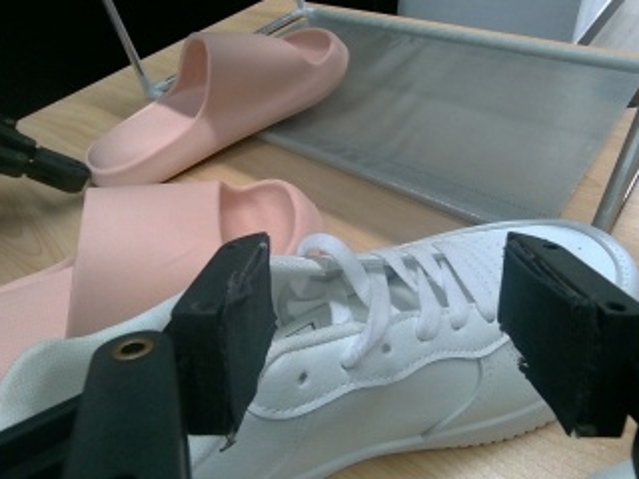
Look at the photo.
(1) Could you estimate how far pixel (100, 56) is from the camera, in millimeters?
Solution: 1048 mm.
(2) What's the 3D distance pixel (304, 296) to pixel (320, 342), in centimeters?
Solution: 5 cm.
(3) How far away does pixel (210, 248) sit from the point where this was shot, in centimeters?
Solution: 24 cm.
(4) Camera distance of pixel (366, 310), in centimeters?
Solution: 16 cm.
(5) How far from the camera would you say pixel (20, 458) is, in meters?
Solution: 0.06 m.
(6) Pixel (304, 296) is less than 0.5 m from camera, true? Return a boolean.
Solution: True
